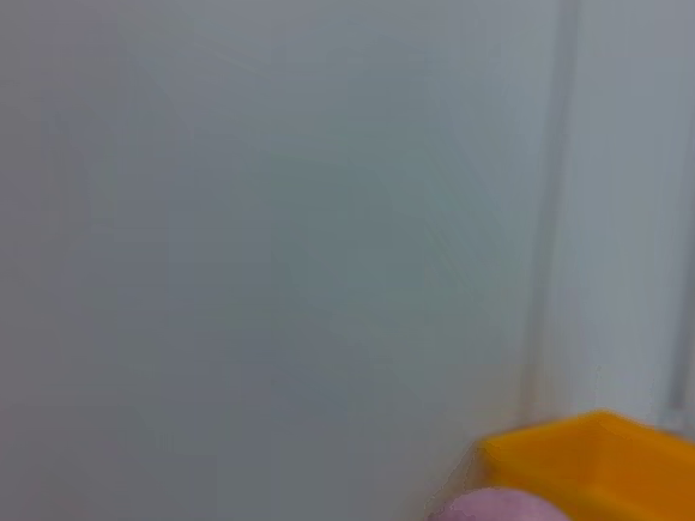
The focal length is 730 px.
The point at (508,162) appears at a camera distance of 521 mm.
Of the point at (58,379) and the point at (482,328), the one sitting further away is the point at (482,328).
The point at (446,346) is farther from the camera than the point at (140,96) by 195 mm.
